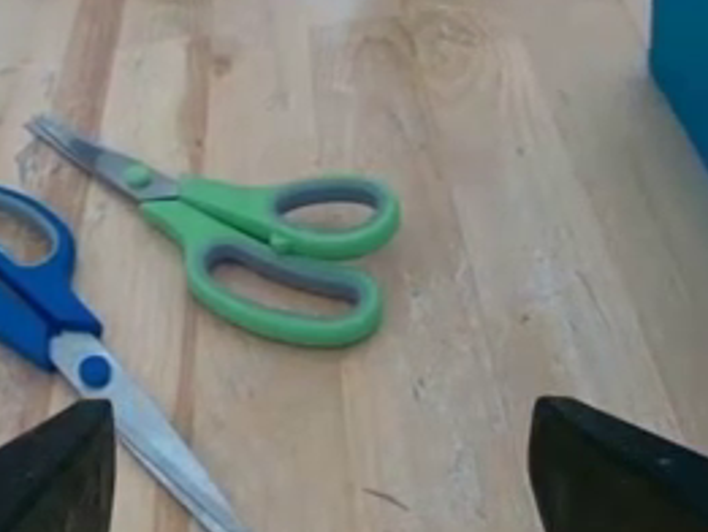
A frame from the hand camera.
- Say which is nearer to the lens: the point at x=343, y=427 or the point at x=641, y=161.
- the point at x=343, y=427
- Say which is nearer to the lens: the point at x=413, y=147 or the point at x=332, y=375.
- the point at x=332, y=375
- Say which is nearer to the lens: the point at x=55, y=66 or the point at x=4, y=506.
- the point at x=4, y=506
- Range to the point at x=443, y=74? In inches, please.
- 15.4 inches
- What's the length of the vector from the point at x=443, y=74 to the point at x=4, y=506? In inches, please.
- 13.4 inches
- Roughly how far is the point at x=343, y=427 from the point at x=55, y=66 in the actual scene? In inches, please.
- 10.0 inches
- Q: distance between the point at x=332, y=375 and the point at x=641, y=161? In inches, please.
- 5.9 inches
